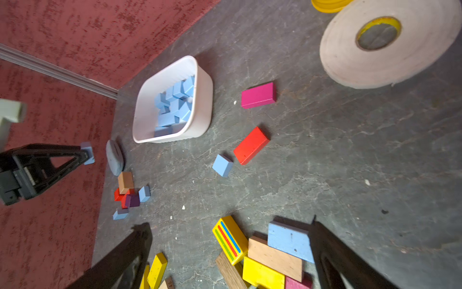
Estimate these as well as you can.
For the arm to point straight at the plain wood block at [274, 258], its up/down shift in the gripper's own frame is 13.9 cm down.
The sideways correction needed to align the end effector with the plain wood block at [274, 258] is 6.2 cm right.
